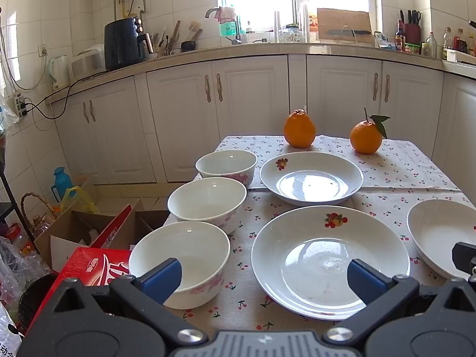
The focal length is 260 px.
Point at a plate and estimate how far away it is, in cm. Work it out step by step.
Pixel: (302, 178)
Edge pixels: (261, 180), (363, 176)
Size in the image = sqrt((363 - 261)^2 + (180 - 176)^2) = 102 px
Actual size ≈ 17.9 cm
Depth = focal length * actual size / size in the image = 260 * 17.9 / 102 = 45.6 cm
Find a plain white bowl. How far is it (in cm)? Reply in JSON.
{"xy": [240, 161], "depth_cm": 47.5}
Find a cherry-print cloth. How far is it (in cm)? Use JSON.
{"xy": [242, 306], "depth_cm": 25.2}
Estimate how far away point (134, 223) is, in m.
0.786
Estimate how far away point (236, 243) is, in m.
0.339
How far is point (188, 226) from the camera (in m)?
0.292
